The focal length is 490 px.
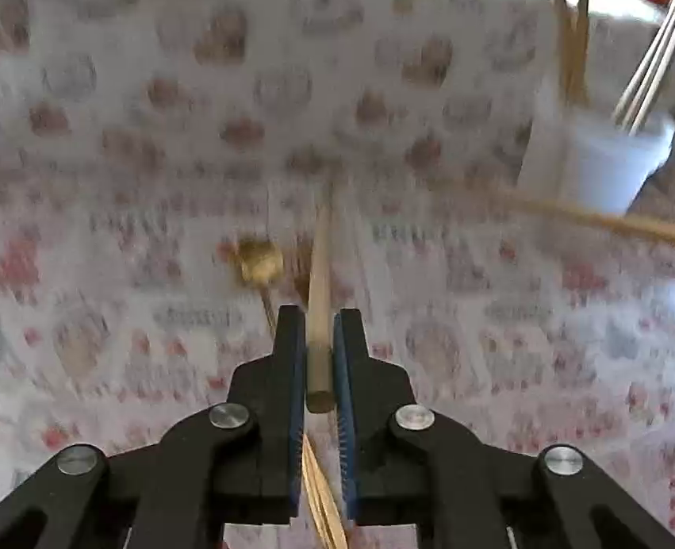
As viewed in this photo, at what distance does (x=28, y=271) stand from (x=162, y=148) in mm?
121

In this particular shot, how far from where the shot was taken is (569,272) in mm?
296

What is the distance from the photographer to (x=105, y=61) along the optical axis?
0.241m

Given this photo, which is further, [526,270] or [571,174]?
[526,270]

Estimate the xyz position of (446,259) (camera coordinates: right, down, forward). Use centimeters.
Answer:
(6.6, -0.8, 29.2)

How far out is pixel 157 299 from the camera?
24.2cm

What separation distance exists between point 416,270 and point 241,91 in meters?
0.150

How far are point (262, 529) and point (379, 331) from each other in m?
0.116

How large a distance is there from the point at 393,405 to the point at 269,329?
16.2cm

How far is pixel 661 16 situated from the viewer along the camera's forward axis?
0.990ft

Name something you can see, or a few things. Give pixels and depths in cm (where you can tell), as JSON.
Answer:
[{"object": "wooden chopstick", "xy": [320, 270]}, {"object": "gold fork", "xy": [327, 524], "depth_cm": 17.6}, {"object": "gold spoon", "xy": [258, 262], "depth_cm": 26.8}]

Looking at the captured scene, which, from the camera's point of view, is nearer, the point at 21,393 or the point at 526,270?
the point at 21,393

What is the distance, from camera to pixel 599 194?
0.260m

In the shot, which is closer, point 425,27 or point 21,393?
point 21,393

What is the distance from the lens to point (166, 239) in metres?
0.273

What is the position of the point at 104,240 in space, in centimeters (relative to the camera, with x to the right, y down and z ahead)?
(-13.7, -1.6, 26.3)

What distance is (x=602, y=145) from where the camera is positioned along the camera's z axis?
23.5 cm

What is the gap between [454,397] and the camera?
0.225m
